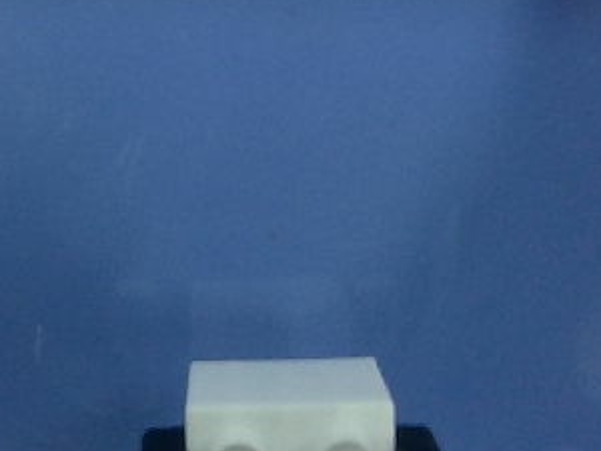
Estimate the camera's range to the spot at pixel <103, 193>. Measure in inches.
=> 6.5
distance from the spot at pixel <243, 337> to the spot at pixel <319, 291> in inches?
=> 0.7
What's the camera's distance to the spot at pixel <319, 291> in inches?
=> 6.8
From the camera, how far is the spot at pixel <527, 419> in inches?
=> 7.3
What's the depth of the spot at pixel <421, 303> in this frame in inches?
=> 6.9
